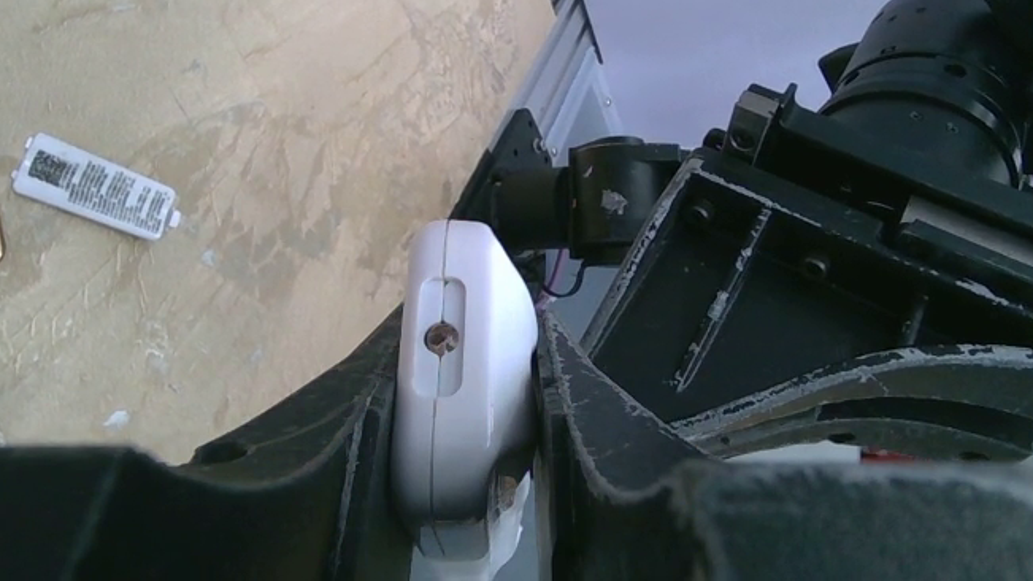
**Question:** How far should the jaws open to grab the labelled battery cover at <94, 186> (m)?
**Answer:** 0.024m wide.

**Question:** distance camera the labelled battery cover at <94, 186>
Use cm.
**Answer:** I'd say 26.4cm.

